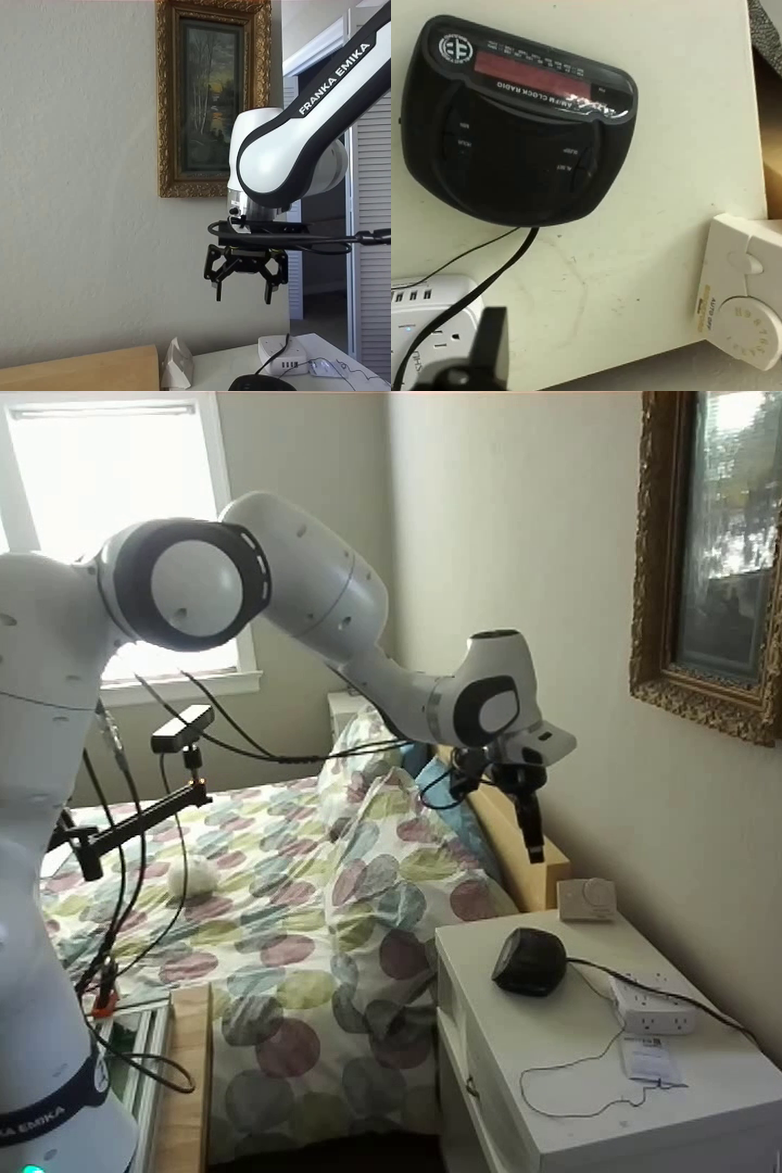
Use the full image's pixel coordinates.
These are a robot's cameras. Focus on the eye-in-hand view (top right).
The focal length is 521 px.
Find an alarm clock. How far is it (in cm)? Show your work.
Pixel: (520, 130)
Edge pixels: (402, 97), (622, 166)
Size in the image = sqrt((622 - 402)**2 + (166 - 97)**2) = 231 px
Real size ~ 13.5 cm
Distance from the camera = focal length * real size / size in the image = 521 * 13.5 / 231 = 30.4 cm
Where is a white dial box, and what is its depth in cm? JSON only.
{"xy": [752, 294], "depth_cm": 37.8}
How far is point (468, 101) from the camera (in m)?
0.284
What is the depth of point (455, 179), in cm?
30.7
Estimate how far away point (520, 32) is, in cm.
31.4
